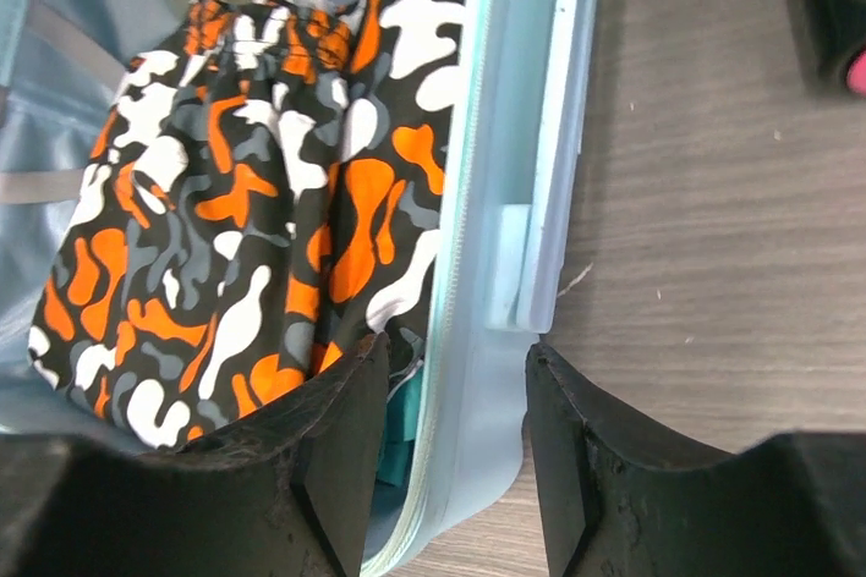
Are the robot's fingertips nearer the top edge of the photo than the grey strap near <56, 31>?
no
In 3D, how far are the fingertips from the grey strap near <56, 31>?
39.8 cm
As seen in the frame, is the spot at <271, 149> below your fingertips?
no
